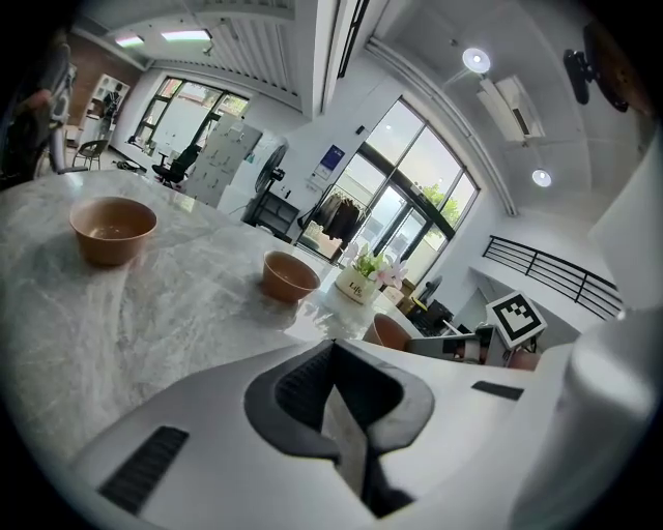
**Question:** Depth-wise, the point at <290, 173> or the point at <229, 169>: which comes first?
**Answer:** The point at <229, 169>

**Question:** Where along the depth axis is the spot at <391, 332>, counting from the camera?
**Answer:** 0.230 m

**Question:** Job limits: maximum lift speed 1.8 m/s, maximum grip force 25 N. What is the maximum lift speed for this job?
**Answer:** The maximum lift speed is 1.8 m/s.

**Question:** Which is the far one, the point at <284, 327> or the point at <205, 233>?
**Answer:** The point at <205, 233>

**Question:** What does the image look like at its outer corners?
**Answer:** Dark, with black vignetting

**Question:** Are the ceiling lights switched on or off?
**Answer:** The ceiling lights are switched on.

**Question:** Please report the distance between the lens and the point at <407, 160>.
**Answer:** 3.128 m

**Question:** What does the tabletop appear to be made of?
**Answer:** Grey marble or similar stone

